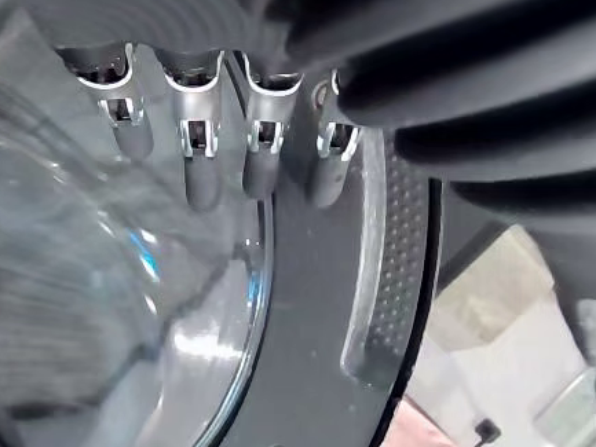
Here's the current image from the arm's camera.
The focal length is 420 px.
In this picture, how far from the camera is the spot at (x=424, y=127) in inches? A rough figure will do.
~3 inches
If you stretched a string from the spot at (x=432, y=123) straight to the spot at (x=196, y=69), how long would it be in inches? A rough figure will do.
~3 inches
Let me know the depth of the spot at (x=399, y=201). [inches] A rough figure will do.
~7 inches
Answer this for the image: the spot at (x=153, y=355) closer to the camera than the spot at (x=80, y=6)? True or false?
false
Looking at this photo, is the spot at (x=196, y=69) farther from the camera than the spot at (x=549, y=161)? True or false?
true
the camera and the spot at (x=432, y=123) less than 7 inches apart? True or false?
true
